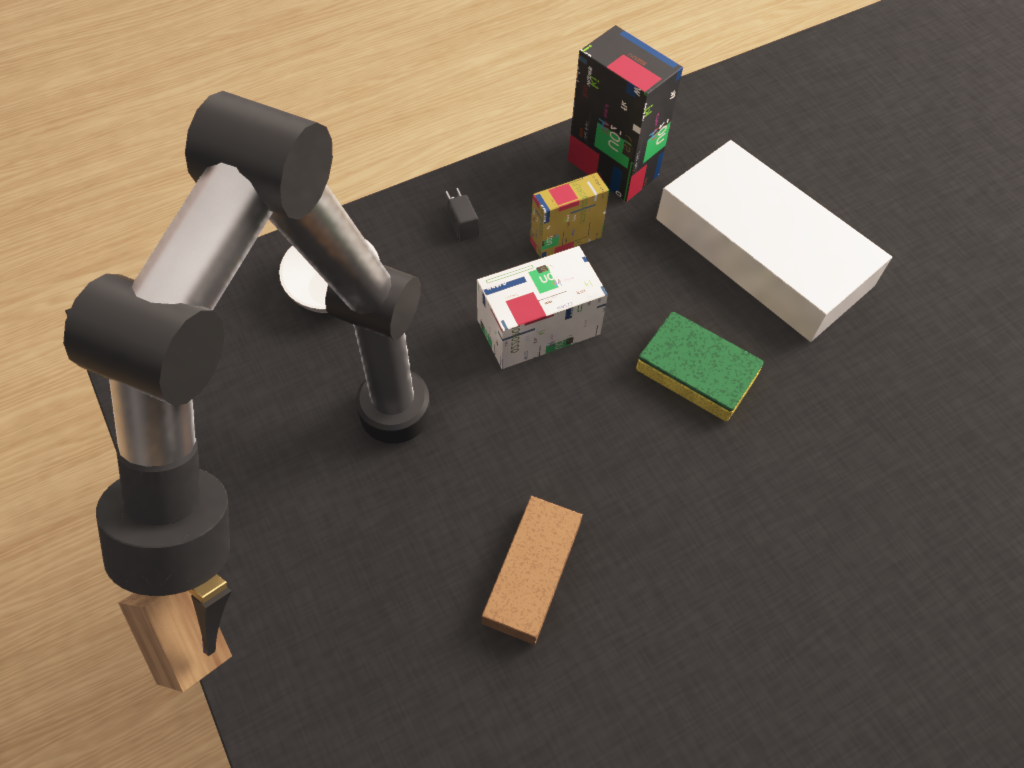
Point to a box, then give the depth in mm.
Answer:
(540, 306), 874 mm

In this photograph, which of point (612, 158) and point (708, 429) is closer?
point (708, 429)

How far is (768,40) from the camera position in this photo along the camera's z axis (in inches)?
101.19

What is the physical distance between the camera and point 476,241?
1.00 meters

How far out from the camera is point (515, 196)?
1.04 m

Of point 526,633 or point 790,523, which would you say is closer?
point 526,633

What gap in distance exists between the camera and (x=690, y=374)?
0.89 meters

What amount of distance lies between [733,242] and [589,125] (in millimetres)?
209

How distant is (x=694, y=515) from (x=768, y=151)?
1.611 ft

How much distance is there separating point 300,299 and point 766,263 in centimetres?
48.6

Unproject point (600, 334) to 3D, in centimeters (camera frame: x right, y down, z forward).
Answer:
(9.3, -5.2, 94.5)

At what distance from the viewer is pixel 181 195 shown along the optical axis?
2.23m

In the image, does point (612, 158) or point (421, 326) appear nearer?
point (421, 326)

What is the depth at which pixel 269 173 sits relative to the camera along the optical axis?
46.3cm

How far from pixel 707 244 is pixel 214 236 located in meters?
0.64

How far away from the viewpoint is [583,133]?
1016 millimetres

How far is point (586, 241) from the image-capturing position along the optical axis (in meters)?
1.00

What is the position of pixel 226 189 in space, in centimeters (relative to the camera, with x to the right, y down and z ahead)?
(-14.8, -10.1, 46.6)
